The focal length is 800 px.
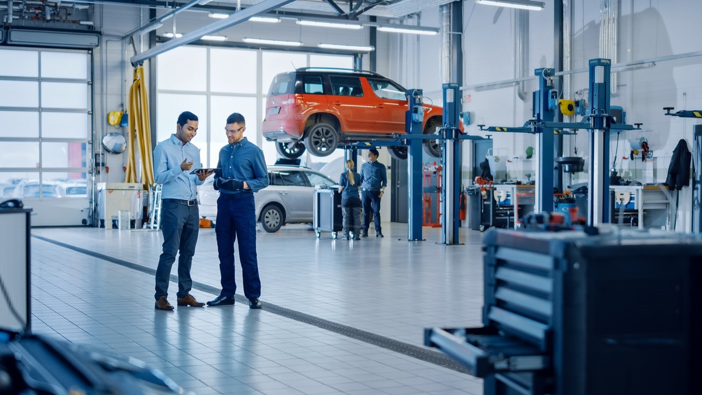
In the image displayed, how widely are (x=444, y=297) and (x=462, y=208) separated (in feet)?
38.6

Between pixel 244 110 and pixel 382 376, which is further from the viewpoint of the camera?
pixel 244 110

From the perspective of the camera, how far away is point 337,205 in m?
15.6

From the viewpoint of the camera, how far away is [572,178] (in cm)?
1647

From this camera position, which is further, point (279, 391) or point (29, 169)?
point (29, 169)

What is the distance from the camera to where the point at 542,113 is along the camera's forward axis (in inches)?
482

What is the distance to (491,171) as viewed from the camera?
1908cm

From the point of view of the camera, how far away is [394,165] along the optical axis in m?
23.0

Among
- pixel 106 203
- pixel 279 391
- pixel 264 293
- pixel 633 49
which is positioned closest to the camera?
pixel 279 391

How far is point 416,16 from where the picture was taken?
2186cm

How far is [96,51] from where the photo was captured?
67.4ft

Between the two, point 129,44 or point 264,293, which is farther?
point 129,44

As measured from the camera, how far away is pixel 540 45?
1753 centimetres

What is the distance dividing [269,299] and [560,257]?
5486mm

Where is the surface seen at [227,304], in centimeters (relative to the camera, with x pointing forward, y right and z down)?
(722, -112, 97)

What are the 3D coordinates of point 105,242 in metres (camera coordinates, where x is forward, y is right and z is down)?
(15.09, -4.66, 0.85)

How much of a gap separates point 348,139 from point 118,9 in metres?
9.21

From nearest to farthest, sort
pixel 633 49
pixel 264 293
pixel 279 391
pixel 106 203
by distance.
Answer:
pixel 279 391 < pixel 264 293 < pixel 633 49 < pixel 106 203

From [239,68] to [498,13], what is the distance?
24.0ft

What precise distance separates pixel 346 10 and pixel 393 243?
30.0 feet

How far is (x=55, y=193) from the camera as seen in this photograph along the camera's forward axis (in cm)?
2045

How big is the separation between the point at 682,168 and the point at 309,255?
677 centimetres

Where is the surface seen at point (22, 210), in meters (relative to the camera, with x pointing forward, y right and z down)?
(4.53, -1.87, 0.08)
